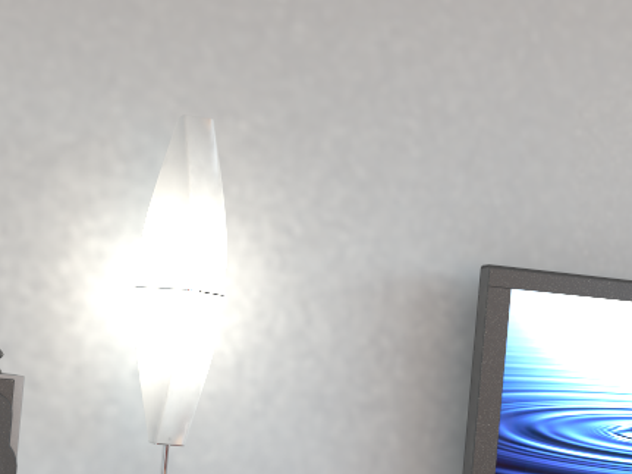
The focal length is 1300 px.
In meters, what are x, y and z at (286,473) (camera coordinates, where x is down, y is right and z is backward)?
(0.76, -0.09, -4.14)

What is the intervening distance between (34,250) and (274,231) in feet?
2.53

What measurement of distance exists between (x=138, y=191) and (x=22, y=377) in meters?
1.14

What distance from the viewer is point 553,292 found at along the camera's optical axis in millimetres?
4184

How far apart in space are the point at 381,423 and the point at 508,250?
723mm

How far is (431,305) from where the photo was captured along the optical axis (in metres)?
4.33

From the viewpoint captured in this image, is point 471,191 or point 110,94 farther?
point 471,191

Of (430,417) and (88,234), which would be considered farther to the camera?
(430,417)

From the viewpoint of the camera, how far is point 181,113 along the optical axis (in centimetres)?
412

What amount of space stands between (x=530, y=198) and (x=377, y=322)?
0.68 m

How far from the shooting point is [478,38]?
4.44 m

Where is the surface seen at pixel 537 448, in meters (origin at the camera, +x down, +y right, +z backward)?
(0.67, 0.70, -4.13)

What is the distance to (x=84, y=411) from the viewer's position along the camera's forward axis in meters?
3.96

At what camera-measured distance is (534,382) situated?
4149 mm

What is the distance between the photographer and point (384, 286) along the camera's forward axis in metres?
4.28

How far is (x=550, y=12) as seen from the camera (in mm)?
4525

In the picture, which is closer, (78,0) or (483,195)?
(78,0)

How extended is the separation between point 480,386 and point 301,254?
27.7 inches

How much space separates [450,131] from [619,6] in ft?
2.47

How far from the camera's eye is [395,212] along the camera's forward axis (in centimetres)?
431

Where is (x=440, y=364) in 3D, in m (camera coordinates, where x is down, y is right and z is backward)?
(0.42, 0.41, -4.32)
